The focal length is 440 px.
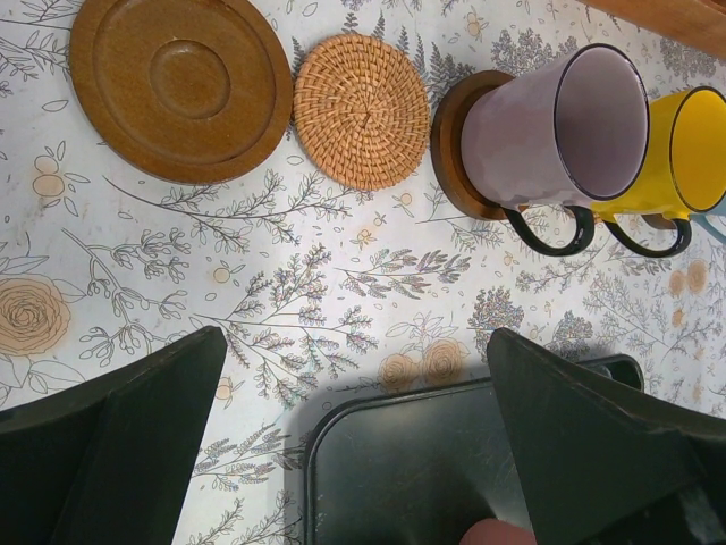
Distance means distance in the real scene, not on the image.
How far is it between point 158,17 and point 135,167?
7.7 centimetres

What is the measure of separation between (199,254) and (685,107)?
1.146 feet

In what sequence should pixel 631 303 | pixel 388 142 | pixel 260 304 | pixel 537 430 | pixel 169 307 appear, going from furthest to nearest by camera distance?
1. pixel 631 303
2. pixel 388 142
3. pixel 260 304
4. pixel 169 307
5. pixel 537 430

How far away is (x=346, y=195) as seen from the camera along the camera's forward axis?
287 millimetres

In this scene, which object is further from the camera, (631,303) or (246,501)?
(631,303)

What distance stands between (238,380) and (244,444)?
4.0 cm

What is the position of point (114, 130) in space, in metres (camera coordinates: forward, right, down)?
(0.214, -0.124, -0.073)

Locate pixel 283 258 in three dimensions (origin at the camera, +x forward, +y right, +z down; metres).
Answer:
(0.270, -0.051, -0.012)

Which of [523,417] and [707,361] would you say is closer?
[523,417]

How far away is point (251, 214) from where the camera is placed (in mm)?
259

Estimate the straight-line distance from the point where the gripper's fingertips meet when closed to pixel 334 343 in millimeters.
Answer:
145

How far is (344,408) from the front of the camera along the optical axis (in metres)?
0.27

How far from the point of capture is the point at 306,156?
0.27 meters

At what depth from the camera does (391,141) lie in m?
0.29

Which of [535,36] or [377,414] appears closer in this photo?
[377,414]

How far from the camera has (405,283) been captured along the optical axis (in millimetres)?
313

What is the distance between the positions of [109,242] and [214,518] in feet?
0.57

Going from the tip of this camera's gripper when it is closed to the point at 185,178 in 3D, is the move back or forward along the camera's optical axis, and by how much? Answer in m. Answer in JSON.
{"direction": "forward", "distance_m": 0.082}

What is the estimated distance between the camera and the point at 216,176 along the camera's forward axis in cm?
23.7

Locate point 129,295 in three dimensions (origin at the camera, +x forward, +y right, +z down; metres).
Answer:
(0.233, -0.126, 0.009)

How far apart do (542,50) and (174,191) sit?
12.12 inches

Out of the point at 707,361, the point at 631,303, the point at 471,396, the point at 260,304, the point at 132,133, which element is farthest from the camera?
the point at 707,361

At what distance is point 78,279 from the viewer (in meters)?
0.22

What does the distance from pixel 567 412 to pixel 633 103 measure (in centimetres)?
26.0

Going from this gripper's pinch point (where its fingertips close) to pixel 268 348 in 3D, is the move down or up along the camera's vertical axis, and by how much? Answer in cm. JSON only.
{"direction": "down", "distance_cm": 2.4}

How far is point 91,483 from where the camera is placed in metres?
0.08

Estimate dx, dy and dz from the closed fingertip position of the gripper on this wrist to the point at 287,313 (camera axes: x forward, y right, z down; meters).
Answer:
(0.126, -0.045, 0.003)
